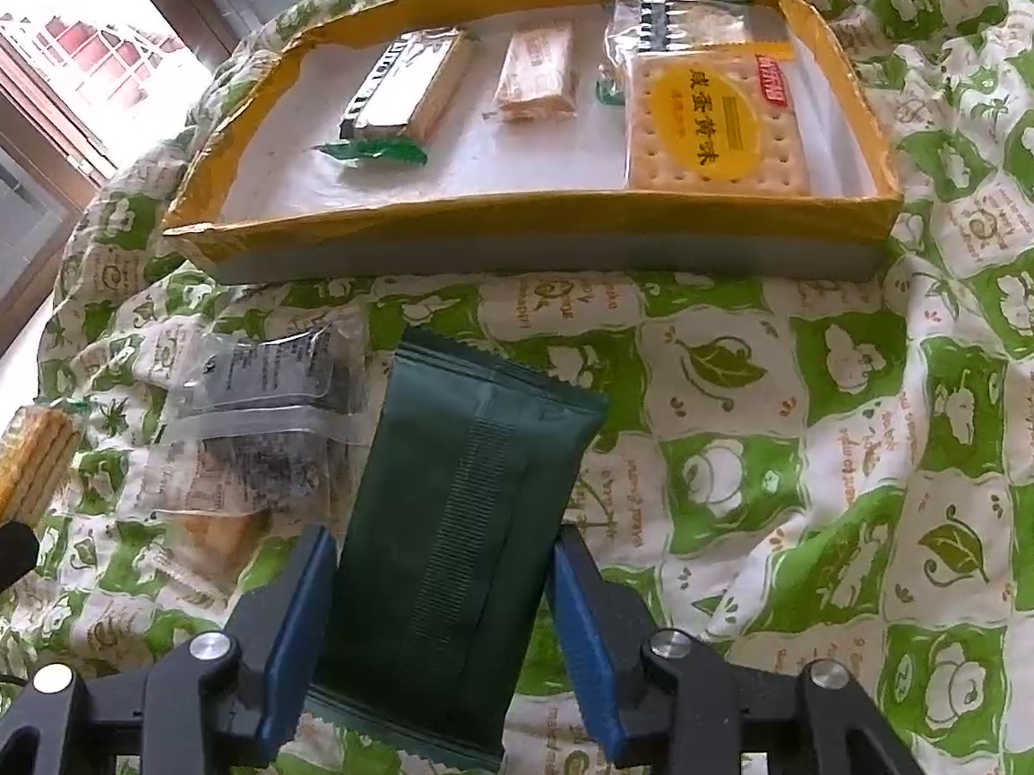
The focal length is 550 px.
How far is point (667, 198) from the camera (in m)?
0.140
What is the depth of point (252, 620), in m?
0.084
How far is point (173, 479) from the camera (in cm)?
19.9
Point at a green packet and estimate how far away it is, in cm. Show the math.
Location: (481, 441)
Edges: (349, 521), (544, 579)
Span in pixels = sqrt((544 - 349)^2 + (579 - 521)^2) = 203 px
Actual span ≈ 4.4 cm
Depth = focal length * actual span / span in pixels = 550 * 4.4 / 203 = 11.9 cm
